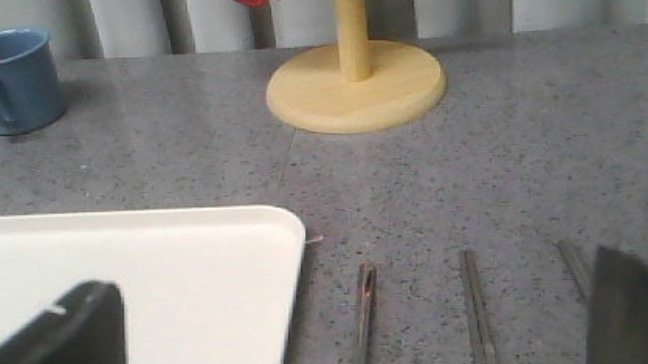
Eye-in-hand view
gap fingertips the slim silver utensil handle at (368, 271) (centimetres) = 31.9
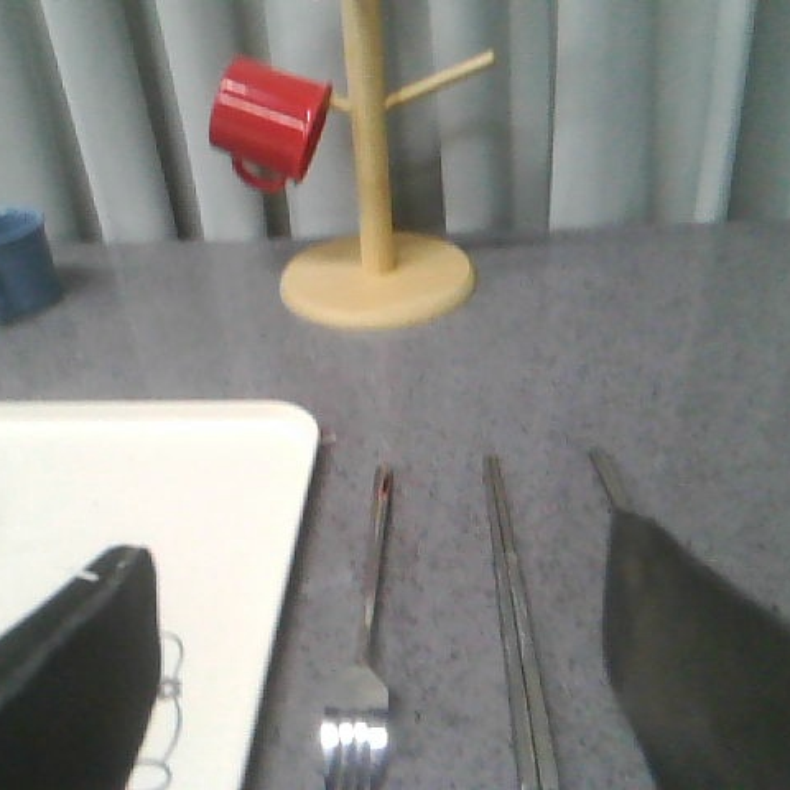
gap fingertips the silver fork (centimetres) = 21.9
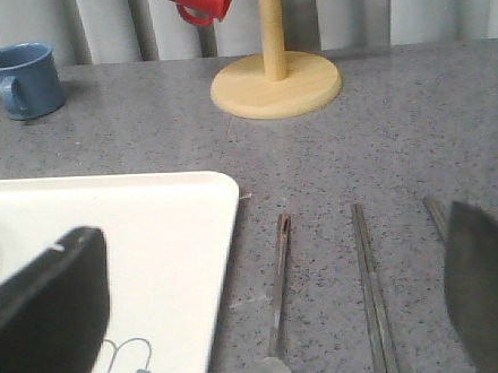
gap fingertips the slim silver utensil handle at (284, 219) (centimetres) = 31.9
